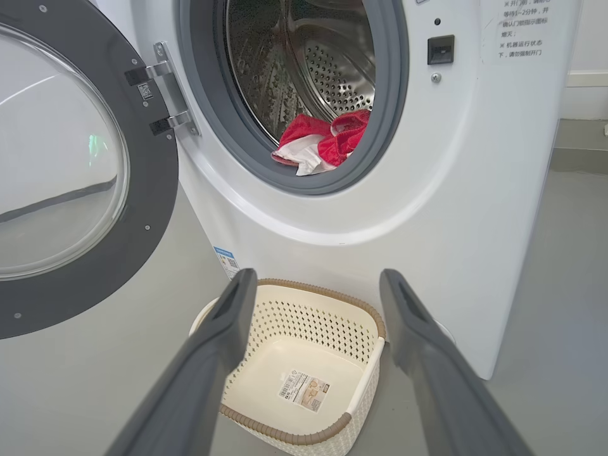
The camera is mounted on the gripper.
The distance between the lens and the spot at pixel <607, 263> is 57.7 centimeters.
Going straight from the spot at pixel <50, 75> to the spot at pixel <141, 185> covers 17.3 centimeters.
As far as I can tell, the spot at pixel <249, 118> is 50.8 centimeters from the camera.
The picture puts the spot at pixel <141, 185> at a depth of 47.5 centimeters.
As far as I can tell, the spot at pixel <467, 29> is 23.5 centimeters from the camera.
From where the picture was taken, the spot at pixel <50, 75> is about 37.8 centimeters away.
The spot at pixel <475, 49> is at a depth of 24.0 centimeters.
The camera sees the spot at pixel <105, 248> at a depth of 46.8 centimeters.
